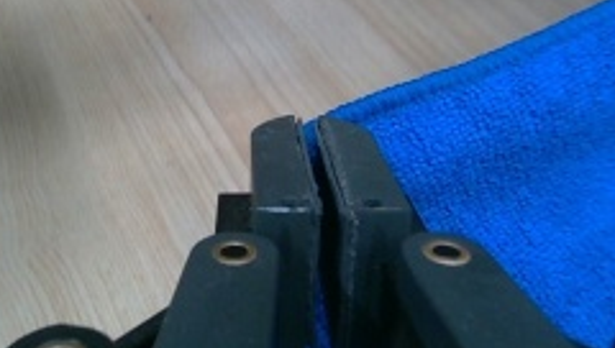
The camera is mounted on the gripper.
[request] Guess how far the cloth seen at (613, 139) is from the lens.
A. 12.7 inches B. 6.7 inches
[reply] B
[request] The point at (275, 14) and the point at (372, 272): which of them is farther from the lens?
A. the point at (372, 272) B. the point at (275, 14)
[reply] B
[request] What's the distance from my viewpoint to the point at (603, 277)?
A. 5.8 inches B. 9.0 inches
[reply] A
[request] Looking at this photo, is the point at (103, 14) or the point at (439, 249) farther from where the picture was taken?
A. the point at (103, 14) B. the point at (439, 249)
[reply] A
[request] How much distance lies between the cloth seen at (613, 139) and the point at (603, 277), point to point?
A. 1.1 inches B. 1.8 inches
[reply] B
[request] Tell me how far into the scene the point at (62, 72) sits, measured from the camera.
A. 7.4 inches B. 2.8 inches C. 4.5 inches
[reply] A
[request] How far is the point at (149, 34) from me, looking through this camera?
A. 5.0 inches B. 7.8 inches C. 12.1 inches
[reply] B
